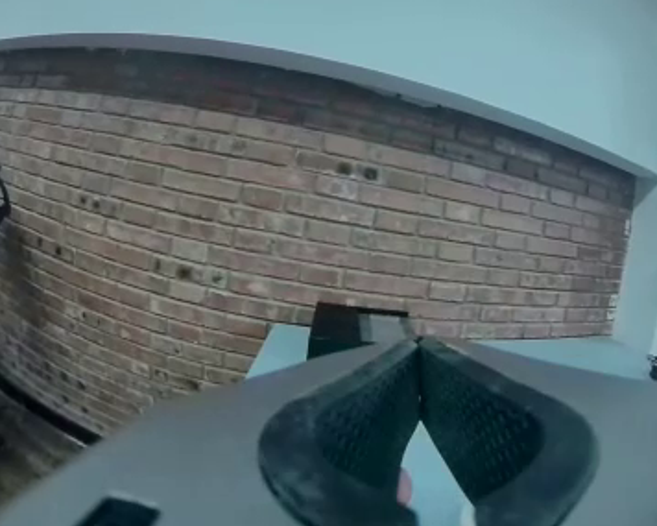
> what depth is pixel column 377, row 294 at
764 mm
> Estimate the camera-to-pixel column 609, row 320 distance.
749 mm
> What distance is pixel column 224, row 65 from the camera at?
665 mm
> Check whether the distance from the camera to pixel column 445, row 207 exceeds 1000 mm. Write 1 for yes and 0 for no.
0
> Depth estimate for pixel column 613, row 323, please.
744 mm
